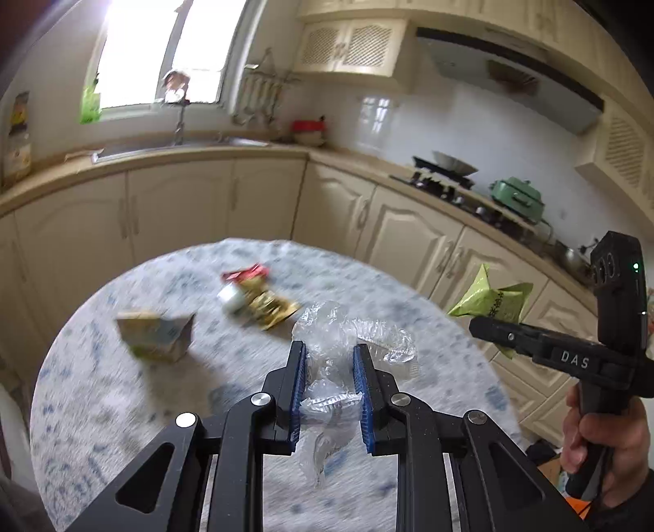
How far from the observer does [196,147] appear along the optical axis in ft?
2.54

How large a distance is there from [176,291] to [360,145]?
1.60 meters

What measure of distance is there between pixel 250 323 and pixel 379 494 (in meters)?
0.22

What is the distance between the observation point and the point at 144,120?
0.80 m

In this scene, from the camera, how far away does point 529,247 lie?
0.78 meters

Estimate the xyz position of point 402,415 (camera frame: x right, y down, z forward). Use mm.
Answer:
(23, 39, 72)

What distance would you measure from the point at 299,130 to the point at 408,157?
0.73 m

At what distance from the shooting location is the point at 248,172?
0.94 m

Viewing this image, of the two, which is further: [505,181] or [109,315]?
[505,181]

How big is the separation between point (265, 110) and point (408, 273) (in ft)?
4.30

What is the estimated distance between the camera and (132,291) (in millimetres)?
264

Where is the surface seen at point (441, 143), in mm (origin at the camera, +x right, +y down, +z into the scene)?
(643, -836, 1230)

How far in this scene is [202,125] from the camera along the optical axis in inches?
42.82

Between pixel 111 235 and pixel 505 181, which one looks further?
pixel 505 181

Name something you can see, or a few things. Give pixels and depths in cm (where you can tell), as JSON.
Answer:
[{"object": "red wrapper", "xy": [245, 273], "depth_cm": 33.1}, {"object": "gold crumpled wrapper", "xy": [270, 307], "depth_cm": 29.2}, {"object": "crumpled clear plastic wrap", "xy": [352, 339]}, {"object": "small squashed carton", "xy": [157, 335], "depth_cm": 17.6}, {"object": "round tabletop", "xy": [123, 409], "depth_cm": 15.2}]

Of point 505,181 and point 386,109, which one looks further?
point 386,109

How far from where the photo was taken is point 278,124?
57.66 inches

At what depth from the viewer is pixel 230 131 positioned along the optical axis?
4.086 feet
